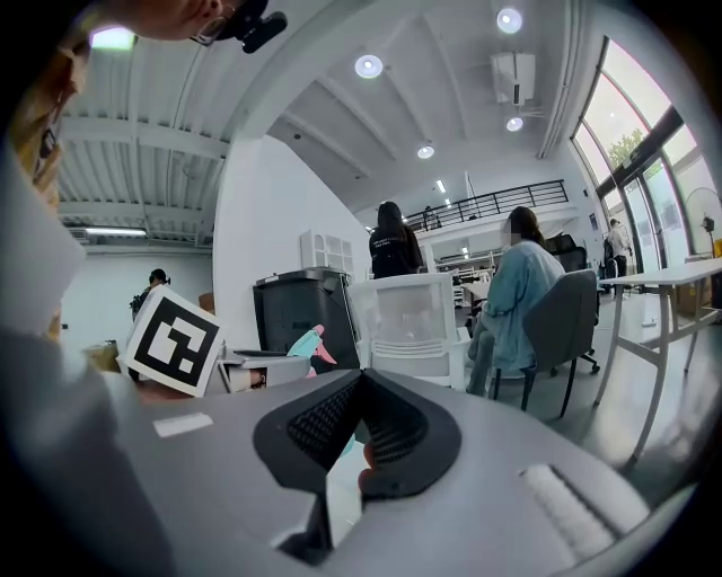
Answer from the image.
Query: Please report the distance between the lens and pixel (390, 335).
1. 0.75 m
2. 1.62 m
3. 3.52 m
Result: 1
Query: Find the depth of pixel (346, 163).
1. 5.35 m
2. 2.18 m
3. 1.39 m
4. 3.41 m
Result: 1
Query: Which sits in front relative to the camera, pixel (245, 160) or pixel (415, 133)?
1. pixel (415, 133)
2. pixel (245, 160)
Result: 2
